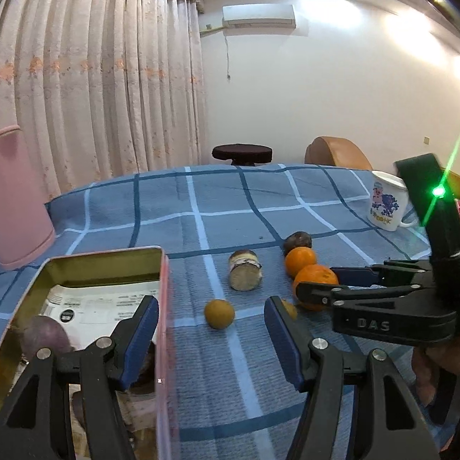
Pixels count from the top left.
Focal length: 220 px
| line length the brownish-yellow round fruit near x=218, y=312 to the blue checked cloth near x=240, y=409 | 8.3 cm |
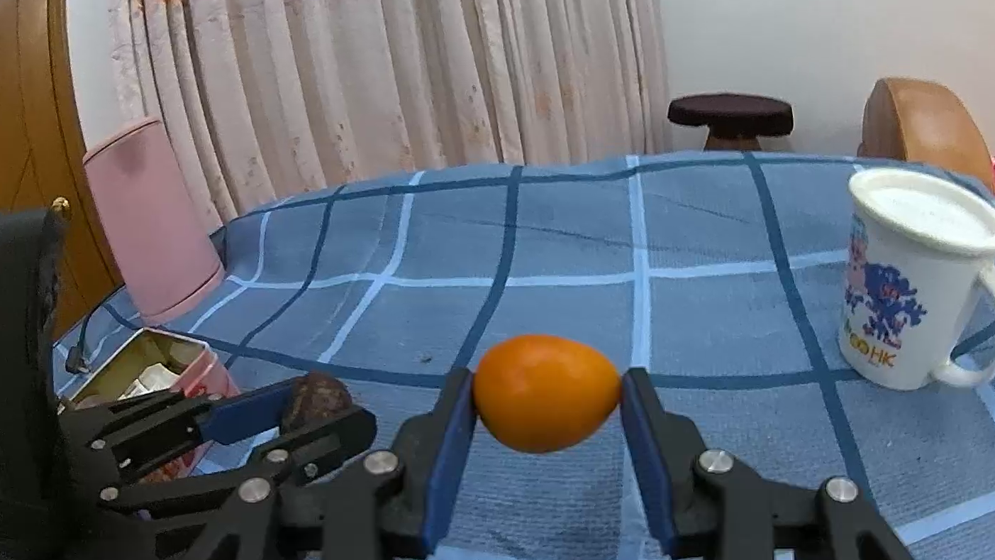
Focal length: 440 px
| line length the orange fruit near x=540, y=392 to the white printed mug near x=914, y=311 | 18.0 cm |
